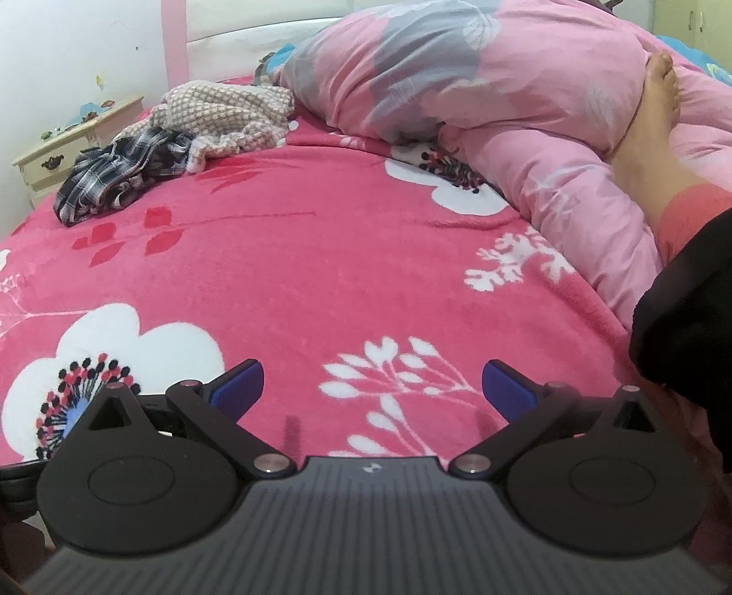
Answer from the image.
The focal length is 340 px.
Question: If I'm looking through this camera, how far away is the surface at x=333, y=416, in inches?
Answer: 6.5

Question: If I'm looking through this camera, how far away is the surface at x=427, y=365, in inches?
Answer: 7.3

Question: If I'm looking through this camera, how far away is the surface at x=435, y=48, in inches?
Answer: 11.0

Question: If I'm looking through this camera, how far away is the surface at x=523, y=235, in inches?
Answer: 10.6

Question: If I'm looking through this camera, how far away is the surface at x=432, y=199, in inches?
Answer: 12.6

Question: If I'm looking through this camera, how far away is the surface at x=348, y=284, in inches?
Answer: 9.4

